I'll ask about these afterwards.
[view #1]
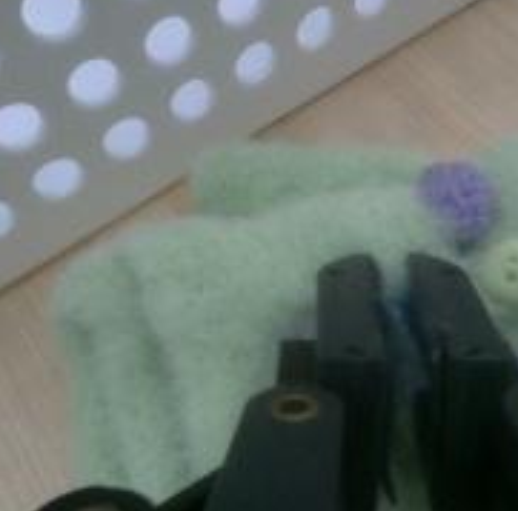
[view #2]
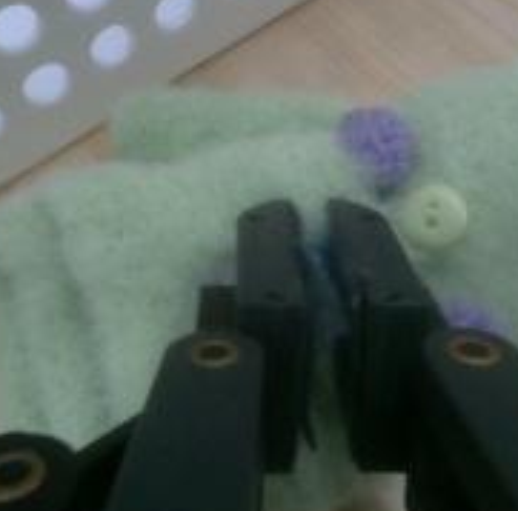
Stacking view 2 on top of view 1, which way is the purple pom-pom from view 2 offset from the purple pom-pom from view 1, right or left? Left
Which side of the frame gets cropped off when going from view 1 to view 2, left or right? Left
